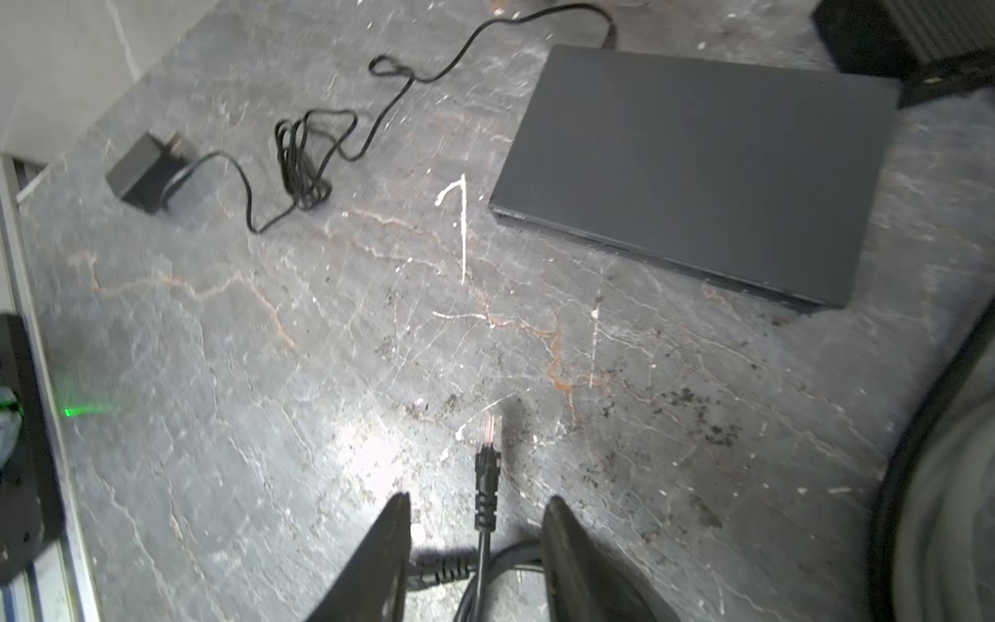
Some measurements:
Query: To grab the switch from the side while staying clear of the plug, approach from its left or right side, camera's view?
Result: right
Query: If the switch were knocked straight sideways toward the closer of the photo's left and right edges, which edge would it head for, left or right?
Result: right
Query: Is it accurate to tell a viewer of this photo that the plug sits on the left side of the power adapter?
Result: no
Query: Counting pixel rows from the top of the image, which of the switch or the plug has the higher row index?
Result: the plug
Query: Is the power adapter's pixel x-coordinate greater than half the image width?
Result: no
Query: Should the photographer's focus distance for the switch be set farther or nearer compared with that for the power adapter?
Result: nearer
